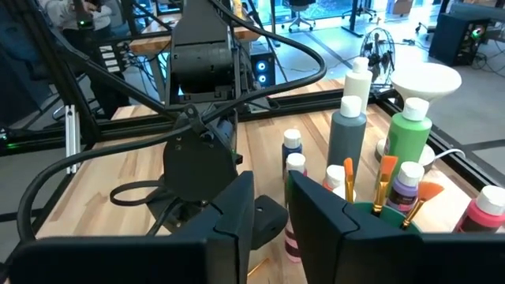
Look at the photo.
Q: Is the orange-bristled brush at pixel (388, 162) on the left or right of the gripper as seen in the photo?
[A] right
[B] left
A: [A]
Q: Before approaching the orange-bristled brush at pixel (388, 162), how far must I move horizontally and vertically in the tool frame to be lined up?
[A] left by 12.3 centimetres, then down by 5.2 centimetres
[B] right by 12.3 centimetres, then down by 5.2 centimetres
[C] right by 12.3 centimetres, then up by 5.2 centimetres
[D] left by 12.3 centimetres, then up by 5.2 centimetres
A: [B]
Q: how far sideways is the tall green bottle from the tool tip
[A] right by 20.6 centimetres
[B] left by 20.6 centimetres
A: [A]
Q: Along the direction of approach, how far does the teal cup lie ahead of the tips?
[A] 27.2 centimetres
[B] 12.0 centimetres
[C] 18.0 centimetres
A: [B]
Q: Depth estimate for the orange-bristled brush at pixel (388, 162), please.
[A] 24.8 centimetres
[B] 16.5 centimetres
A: [A]
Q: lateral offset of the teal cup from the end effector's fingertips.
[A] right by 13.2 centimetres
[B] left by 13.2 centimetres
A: [A]
